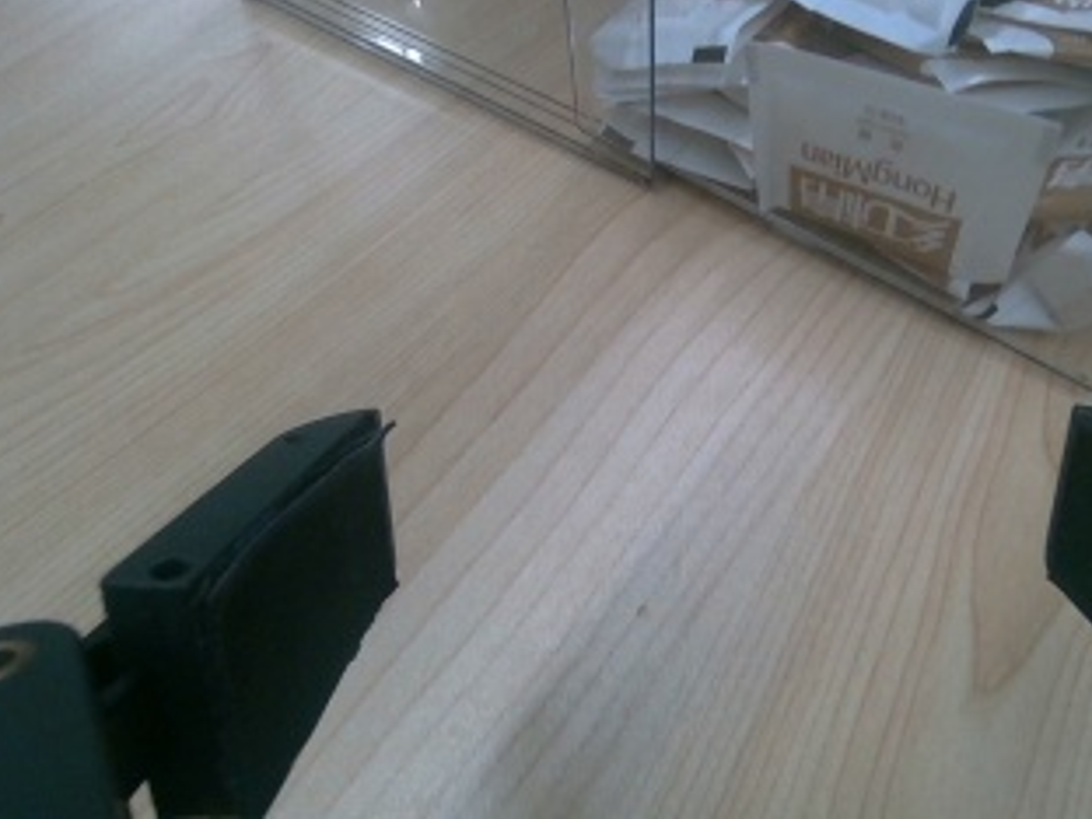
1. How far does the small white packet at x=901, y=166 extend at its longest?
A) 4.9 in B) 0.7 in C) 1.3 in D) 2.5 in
D
